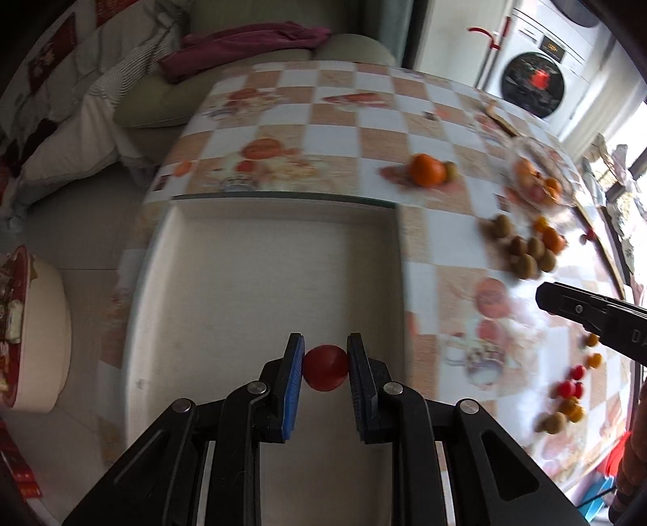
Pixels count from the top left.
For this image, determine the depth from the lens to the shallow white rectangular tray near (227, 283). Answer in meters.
0.198 m
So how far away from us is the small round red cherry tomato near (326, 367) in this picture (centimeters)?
10.2 cm
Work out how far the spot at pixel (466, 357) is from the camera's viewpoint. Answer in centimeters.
18.2 cm
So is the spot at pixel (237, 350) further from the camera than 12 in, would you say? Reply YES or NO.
NO
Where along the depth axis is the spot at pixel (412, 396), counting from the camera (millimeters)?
68 mm
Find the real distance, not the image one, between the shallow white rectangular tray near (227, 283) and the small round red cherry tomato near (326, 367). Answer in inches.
5.2 in
